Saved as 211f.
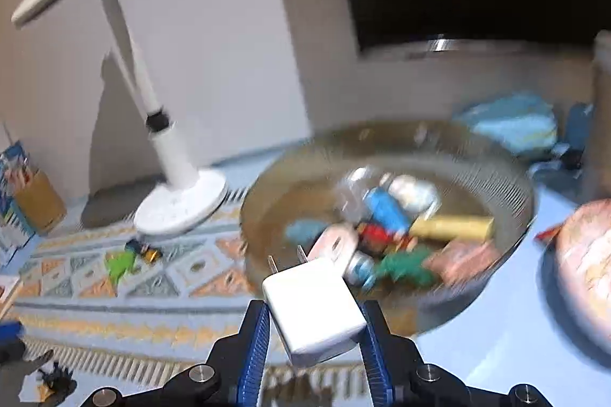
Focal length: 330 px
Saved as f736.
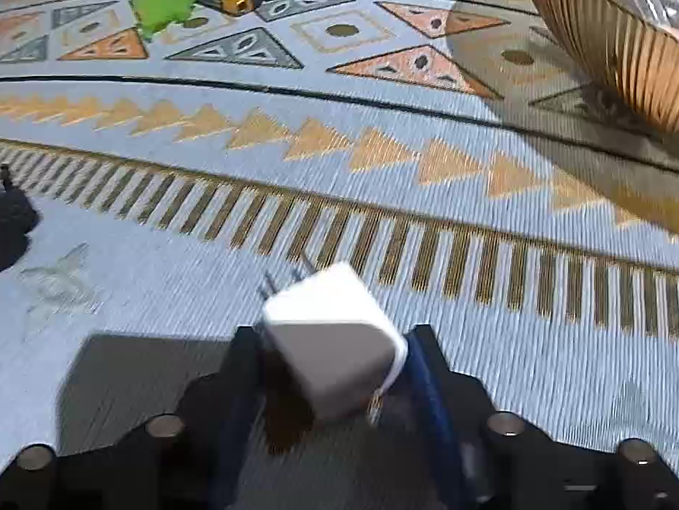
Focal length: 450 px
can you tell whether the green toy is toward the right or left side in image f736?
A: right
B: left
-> B: left
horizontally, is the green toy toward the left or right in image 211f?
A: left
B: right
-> B: right
